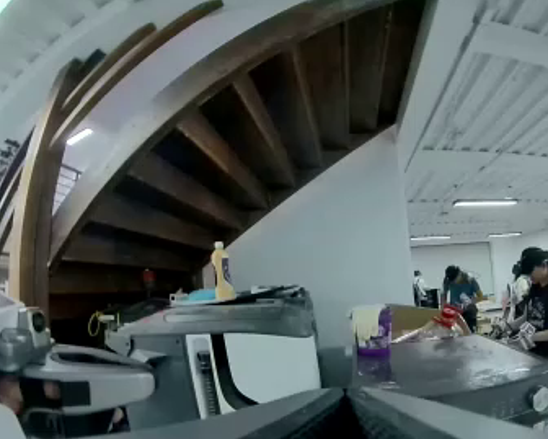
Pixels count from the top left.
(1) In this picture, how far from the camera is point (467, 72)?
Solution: 140 cm
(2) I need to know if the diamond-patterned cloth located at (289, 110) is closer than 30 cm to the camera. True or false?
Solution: I don't see any diamond-patterned cloth in this image.
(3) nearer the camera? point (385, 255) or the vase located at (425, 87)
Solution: I can't spot any vase.
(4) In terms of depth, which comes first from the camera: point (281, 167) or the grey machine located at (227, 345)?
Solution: the grey machine located at (227, 345)
